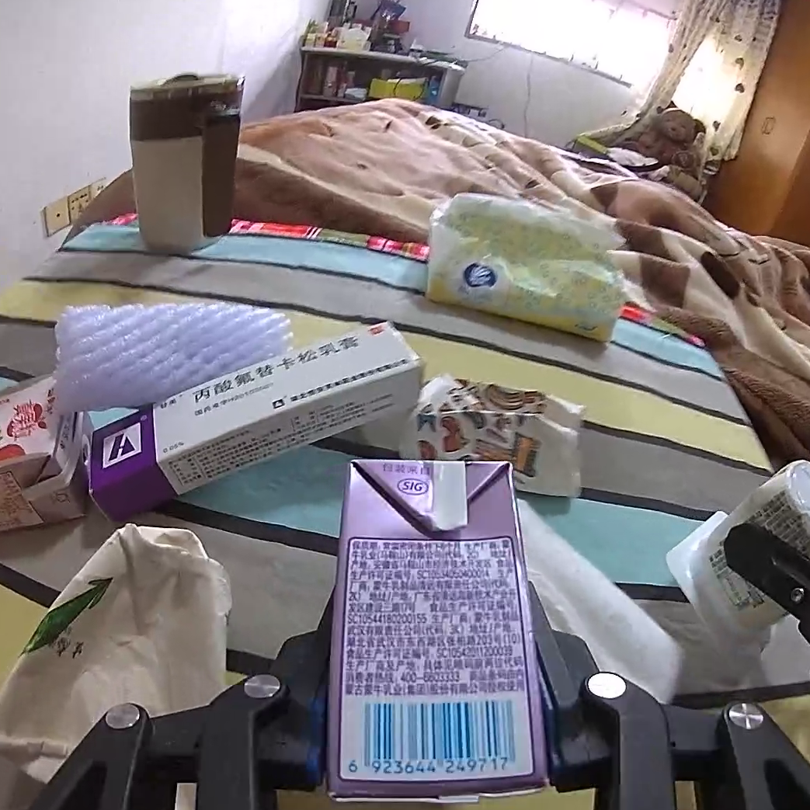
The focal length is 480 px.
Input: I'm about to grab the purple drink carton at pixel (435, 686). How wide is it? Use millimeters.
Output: Approximately 37 mm.
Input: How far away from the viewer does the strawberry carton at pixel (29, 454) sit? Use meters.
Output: Approximately 0.119 m.
